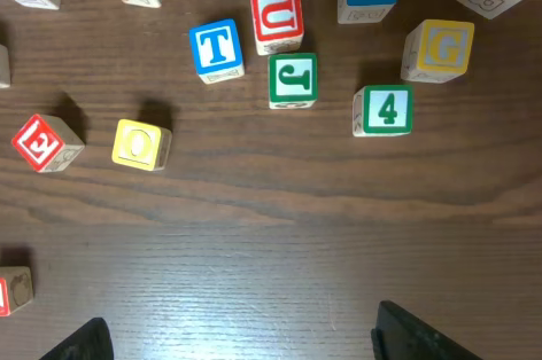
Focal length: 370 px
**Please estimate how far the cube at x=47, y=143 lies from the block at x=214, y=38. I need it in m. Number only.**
0.133

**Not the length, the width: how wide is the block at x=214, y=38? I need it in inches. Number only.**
1.2

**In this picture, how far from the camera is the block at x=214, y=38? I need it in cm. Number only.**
23.7

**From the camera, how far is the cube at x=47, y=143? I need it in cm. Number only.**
25.5

